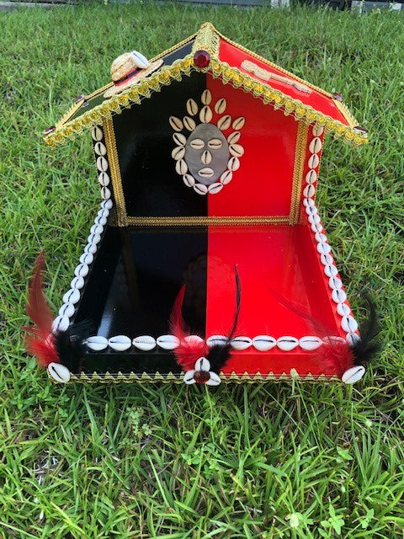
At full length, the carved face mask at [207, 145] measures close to 12 cm.
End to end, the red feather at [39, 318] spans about 11 cm.
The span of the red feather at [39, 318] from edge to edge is 3 cm.
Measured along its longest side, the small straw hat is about 7 cm.
